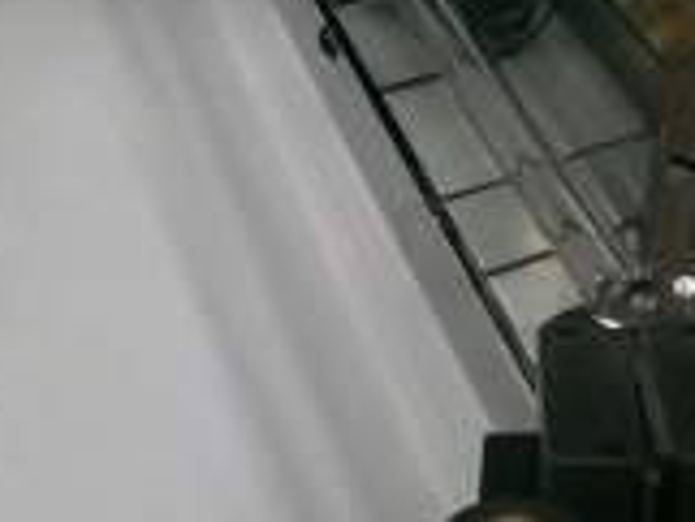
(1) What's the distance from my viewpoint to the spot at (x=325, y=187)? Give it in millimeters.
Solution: 202mm
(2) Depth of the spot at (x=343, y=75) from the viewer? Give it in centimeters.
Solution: 16.8cm
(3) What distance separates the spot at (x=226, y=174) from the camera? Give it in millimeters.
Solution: 208mm
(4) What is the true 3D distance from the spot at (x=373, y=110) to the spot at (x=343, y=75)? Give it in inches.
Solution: 1.1in
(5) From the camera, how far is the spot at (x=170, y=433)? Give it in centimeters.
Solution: 16.9cm
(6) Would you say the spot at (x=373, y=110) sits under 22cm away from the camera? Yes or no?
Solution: Yes
